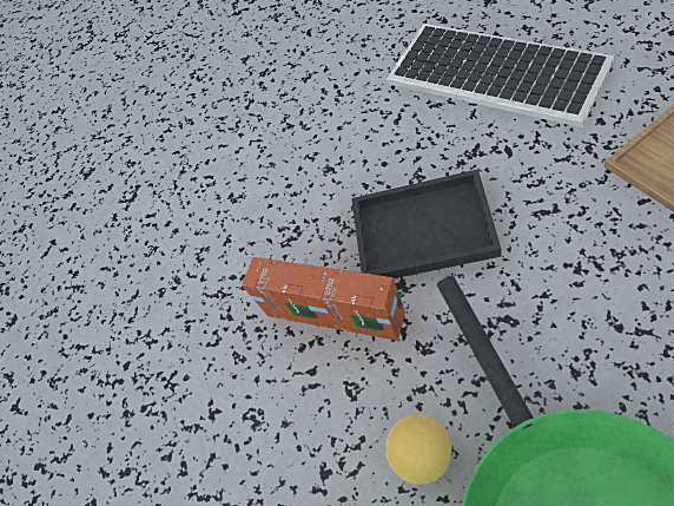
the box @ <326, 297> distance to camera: 639 mm
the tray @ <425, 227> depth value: 757 mm
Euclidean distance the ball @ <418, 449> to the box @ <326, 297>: 185 mm
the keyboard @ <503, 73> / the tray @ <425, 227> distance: 273 mm
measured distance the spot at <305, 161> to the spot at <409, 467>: 482 mm
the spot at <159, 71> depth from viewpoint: 1081 mm
